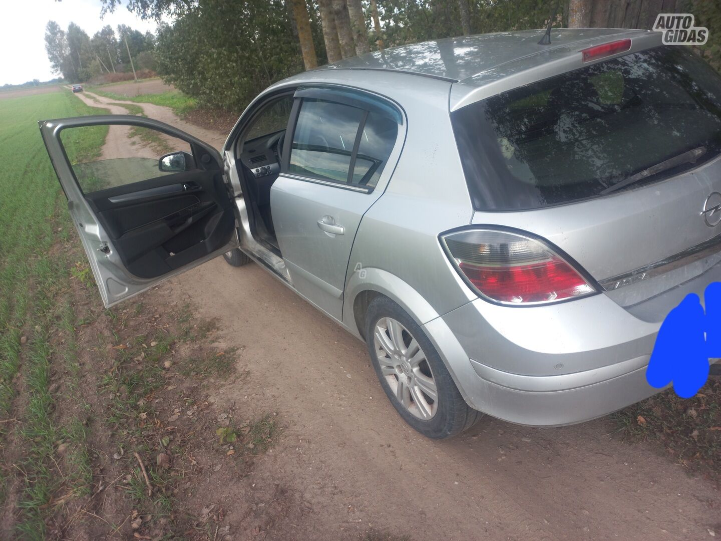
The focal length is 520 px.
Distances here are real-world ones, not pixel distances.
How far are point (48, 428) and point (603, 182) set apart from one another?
3.57 metres

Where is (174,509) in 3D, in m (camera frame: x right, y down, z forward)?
(-0.96, 1.23, 2.66)

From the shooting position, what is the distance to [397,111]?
256 centimetres

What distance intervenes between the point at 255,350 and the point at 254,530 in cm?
162

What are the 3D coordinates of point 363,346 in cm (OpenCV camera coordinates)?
(2, 56, 382)

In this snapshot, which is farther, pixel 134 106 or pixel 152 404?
pixel 134 106

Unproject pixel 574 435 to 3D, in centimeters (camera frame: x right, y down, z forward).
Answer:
(113, 87, 273)

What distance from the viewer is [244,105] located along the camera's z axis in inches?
599

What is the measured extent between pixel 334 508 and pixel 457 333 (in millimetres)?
1099

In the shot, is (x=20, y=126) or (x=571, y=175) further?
(x=20, y=126)

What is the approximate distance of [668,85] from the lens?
2.38 m

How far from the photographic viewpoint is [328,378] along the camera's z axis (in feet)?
11.5

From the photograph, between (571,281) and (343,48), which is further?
(343,48)

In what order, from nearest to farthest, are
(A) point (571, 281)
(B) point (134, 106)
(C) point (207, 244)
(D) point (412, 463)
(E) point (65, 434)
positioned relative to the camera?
(A) point (571, 281) → (D) point (412, 463) → (E) point (65, 434) → (C) point (207, 244) → (B) point (134, 106)

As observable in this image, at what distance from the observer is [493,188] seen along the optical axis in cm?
209

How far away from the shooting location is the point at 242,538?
8.04 feet

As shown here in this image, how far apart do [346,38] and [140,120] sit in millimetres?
5923

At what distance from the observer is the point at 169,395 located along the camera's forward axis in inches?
140

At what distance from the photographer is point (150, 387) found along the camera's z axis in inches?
144

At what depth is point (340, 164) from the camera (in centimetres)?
303

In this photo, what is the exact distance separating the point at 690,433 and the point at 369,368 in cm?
187

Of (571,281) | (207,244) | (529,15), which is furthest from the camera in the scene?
(529,15)

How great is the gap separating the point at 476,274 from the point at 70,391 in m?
3.20
